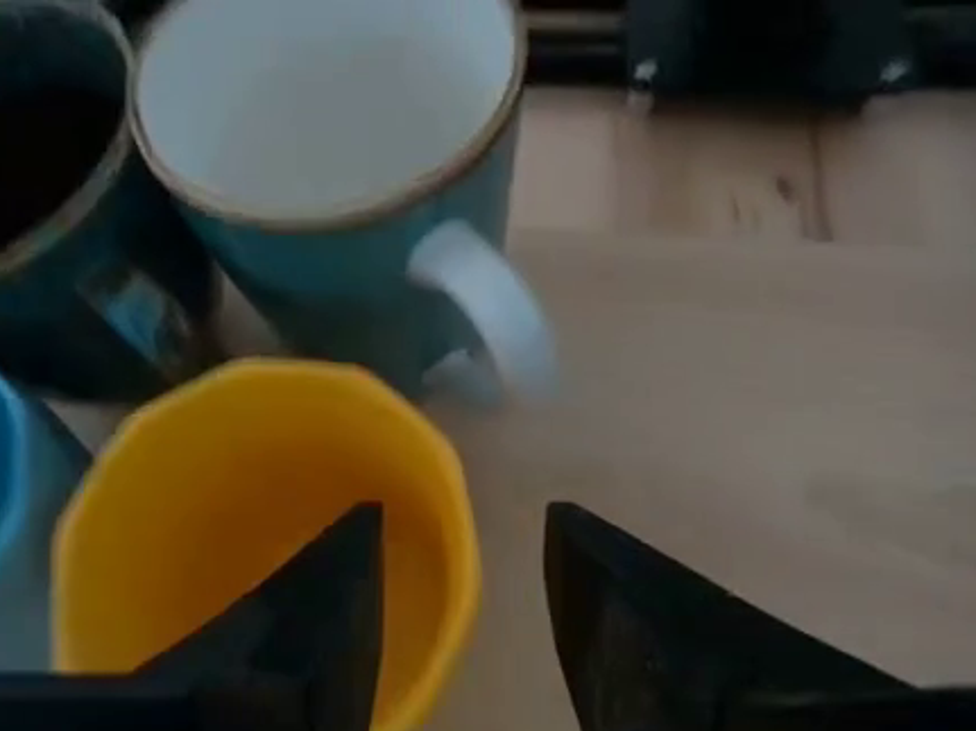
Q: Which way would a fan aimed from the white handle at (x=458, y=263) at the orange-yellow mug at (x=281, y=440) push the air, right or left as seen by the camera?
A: left
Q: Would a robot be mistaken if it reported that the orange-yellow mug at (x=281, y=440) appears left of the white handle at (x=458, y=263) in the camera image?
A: no
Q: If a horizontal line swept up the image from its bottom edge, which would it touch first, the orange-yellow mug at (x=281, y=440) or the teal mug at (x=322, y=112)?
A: the orange-yellow mug
